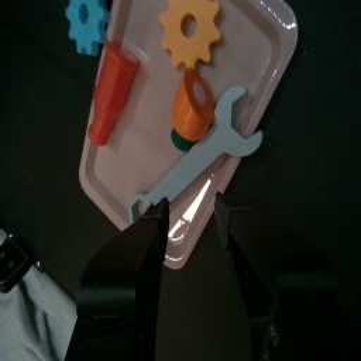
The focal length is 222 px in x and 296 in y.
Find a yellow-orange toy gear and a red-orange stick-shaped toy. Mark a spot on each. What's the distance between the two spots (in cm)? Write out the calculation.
Yellow-orange toy gear: at (191, 28), depth ≈ 18.8 cm
Red-orange stick-shaped toy: at (110, 92), depth ≈ 20.3 cm
Offset in the image plane ≈ 8.2 cm
Depth offset = 20.3 - 18.8 = 1.5 cm
Straight-line distance = √(offset in the image plane² + depth offset²) = √(8.2² + 1.5²) = 8.3 cm
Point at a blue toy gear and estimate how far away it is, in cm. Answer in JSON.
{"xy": [88, 17], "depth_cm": 20.5}
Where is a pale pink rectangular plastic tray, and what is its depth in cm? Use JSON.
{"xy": [268, 42], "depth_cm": 17.5}
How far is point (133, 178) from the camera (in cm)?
24.9
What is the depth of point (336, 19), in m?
0.16
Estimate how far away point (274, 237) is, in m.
0.09
